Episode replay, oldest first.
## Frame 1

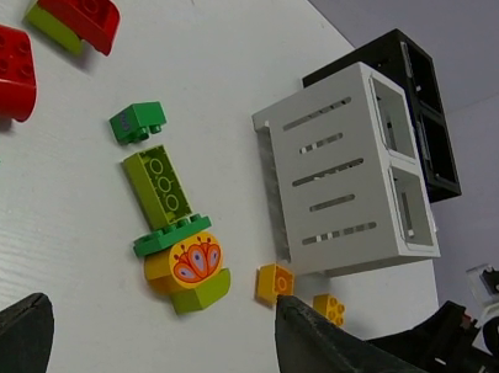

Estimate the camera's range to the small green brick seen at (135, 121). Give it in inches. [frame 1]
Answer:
15.0
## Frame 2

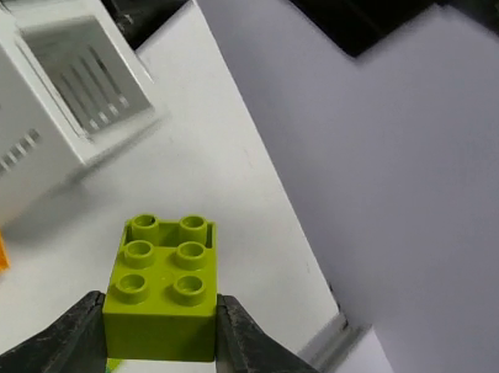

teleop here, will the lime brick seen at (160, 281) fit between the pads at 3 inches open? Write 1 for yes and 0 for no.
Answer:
1
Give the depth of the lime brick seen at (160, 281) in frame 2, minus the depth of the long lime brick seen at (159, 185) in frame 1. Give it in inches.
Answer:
-10.0
